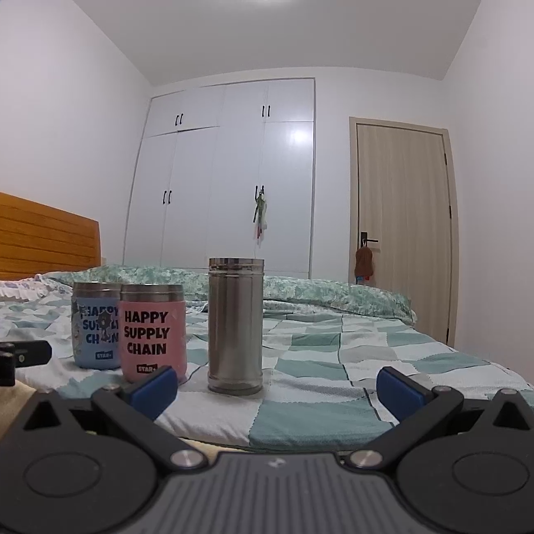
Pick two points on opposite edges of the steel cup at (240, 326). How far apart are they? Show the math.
Actual span ≈ 6.0 cm
Opposite edges: (208, 326), (262, 327)
Span in pixels = sqrt((262 - 208)^2 + (327 - 326)^2) = 54 px
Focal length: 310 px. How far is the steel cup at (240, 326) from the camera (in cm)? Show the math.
Distance = focal length * actual span / span in pixels = 310 * 6.0 / 54 = 34.4 cm
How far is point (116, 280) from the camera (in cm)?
136.3
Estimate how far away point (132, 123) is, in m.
2.395
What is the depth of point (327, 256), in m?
2.354
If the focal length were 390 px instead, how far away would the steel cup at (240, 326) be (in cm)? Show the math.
Distance = focal length * actual span / span in pixels = 390 * 6.0 / 54 = 43.3 cm
